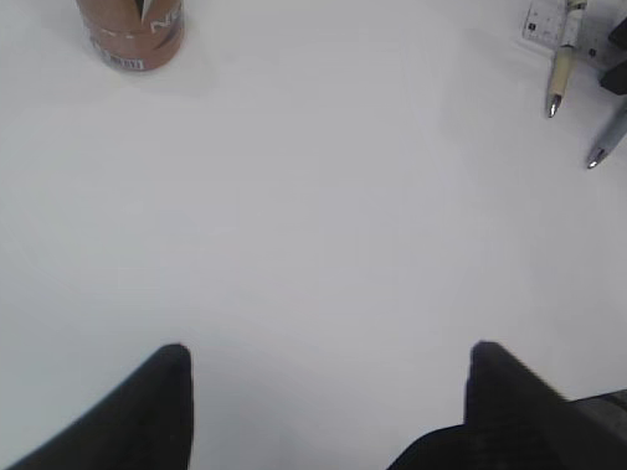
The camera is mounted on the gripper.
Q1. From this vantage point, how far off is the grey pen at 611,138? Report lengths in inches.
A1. around 17.9in

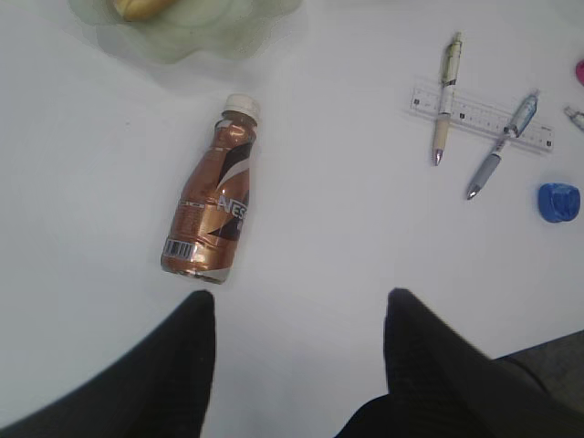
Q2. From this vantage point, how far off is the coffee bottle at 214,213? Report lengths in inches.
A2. around 14.2in

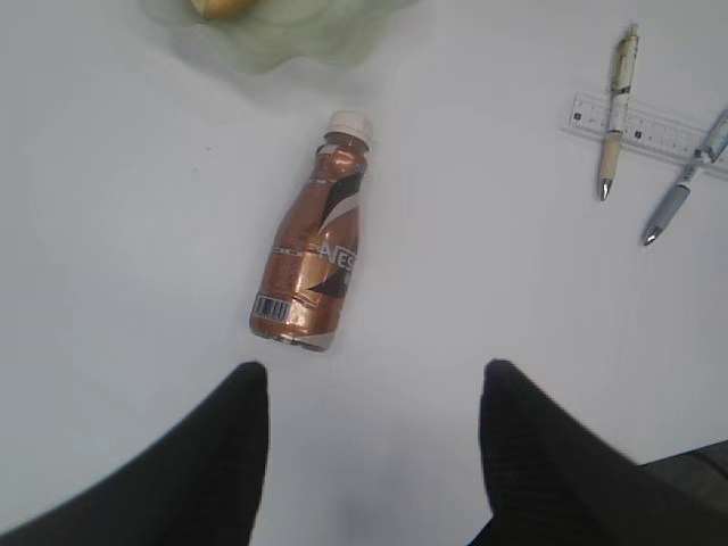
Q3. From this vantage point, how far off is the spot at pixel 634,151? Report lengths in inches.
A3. around 17.5in

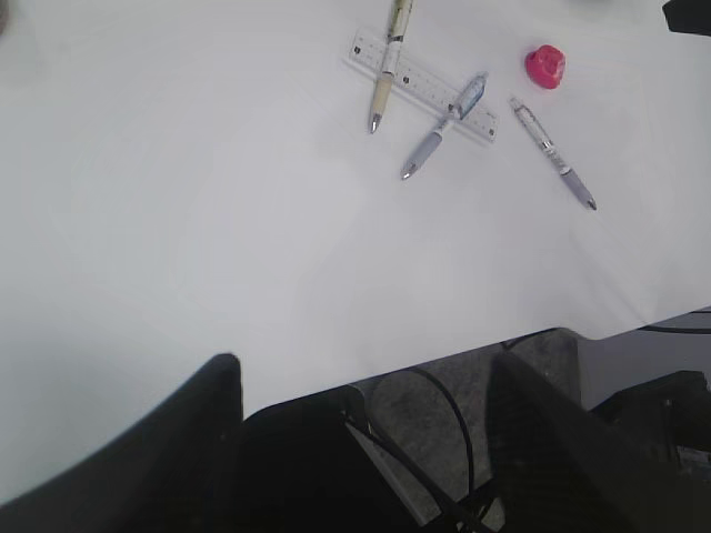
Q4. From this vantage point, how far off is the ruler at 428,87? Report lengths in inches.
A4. around 19.9in

